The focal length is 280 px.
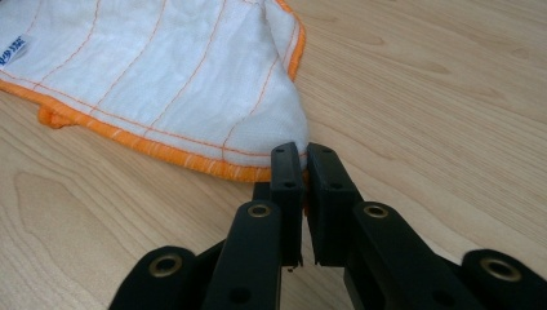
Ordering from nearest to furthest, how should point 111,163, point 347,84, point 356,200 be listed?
point 356,200, point 111,163, point 347,84

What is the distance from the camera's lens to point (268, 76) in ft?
0.557

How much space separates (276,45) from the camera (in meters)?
0.195

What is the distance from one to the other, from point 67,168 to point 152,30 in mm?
107

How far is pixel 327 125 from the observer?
16.6 cm

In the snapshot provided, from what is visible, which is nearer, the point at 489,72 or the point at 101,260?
the point at 101,260

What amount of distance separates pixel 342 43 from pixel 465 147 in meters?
0.109

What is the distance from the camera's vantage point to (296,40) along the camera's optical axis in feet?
0.651

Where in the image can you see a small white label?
[12,51]

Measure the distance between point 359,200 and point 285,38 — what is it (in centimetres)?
15.5

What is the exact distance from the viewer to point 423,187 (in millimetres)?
147

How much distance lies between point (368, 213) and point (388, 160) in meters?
0.094

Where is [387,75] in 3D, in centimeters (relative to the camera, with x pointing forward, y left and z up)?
(19.2, -7.9, 5.4)

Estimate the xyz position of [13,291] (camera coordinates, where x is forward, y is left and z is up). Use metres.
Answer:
(0.113, 0.105, -0.055)

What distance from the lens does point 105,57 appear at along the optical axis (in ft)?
0.589

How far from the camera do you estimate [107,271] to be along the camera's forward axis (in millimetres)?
118

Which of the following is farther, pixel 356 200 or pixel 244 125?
pixel 244 125

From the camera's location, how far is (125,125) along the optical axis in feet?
0.481
